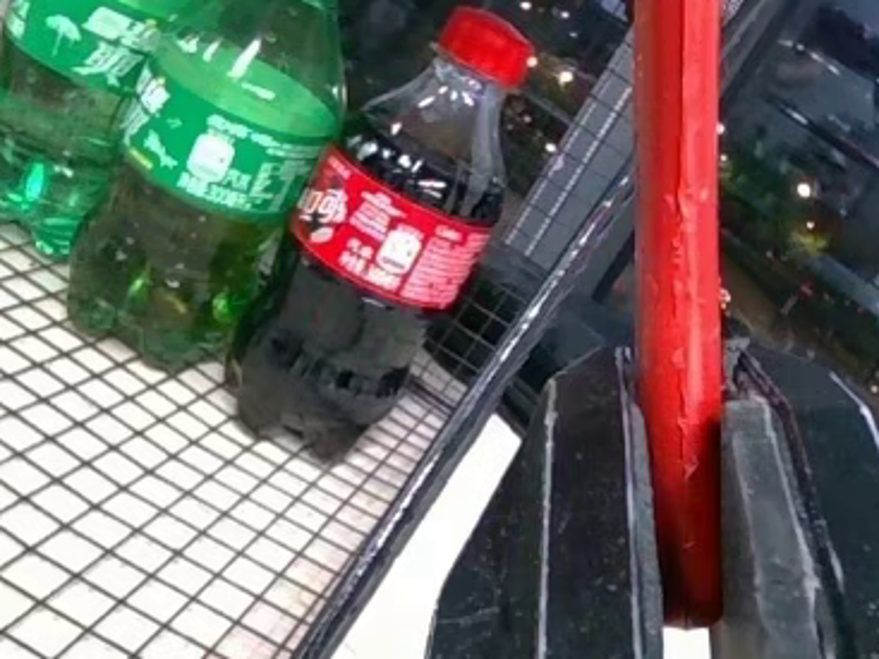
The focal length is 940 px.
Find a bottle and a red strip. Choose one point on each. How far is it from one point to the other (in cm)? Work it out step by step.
Bottle: pixel (233, 116), depth ≈ 27.2 cm
Red strip: pixel (679, 372), depth ≈ 7.6 cm
Difference in the image plane ≈ 12.2 cm
Depth difference = 27.2 - 7.6 = 19.6 cm
Straight-line distance = √(difference in the image plane² + depth difference²) = √(12.2² + 19.6²) = 23.1 cm
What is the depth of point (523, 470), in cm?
7.5
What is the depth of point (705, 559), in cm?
7.7
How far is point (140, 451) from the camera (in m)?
0.27
